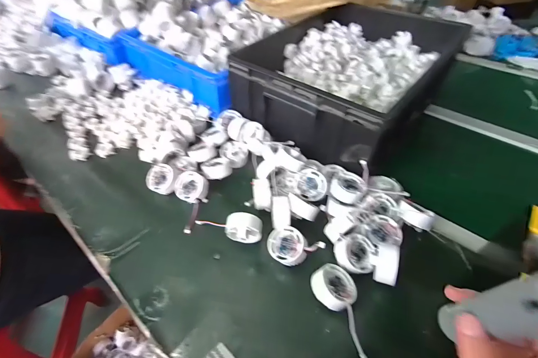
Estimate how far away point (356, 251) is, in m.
0.41
